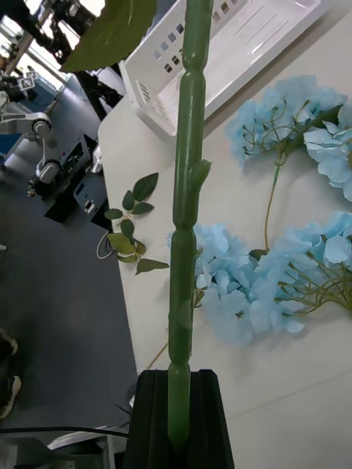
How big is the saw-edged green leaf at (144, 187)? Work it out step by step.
True size ≈ 6.4 cm
Edge pixels: (133, 195), (157, 179)
Size in pixels = √((157 − 133)² + (195 − 179)²) = 29 px
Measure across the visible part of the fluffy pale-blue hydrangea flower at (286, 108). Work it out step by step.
True size ≈ 13.8 cm
Edge pixels: (231, 145), (318, 87)
Size in pixels = √((318 − 231)² + (145 − 87)²) = 105 px
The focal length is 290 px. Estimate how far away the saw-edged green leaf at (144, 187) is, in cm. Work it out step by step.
Depth = focal length × true size / size in pixels = 290 × 6.4 / 29 = 64.0 cm
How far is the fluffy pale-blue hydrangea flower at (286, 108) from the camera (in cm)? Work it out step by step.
Depth = focal length × true size / size in pixels = 290 × 13.8 / 105 = 38.1 cm
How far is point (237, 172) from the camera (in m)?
0.483
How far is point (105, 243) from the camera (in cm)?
202.9
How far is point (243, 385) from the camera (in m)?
0.349
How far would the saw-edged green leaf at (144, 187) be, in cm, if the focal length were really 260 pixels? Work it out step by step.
Depth = focal length × true size / size in pixels = 260 × 6.4 / 29 = 57.4 cm
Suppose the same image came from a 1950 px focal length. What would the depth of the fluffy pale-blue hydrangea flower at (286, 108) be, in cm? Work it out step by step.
Depth = focal length × true size / size in pixels = 1950 × 13.8 / 105 = 256.3 cm
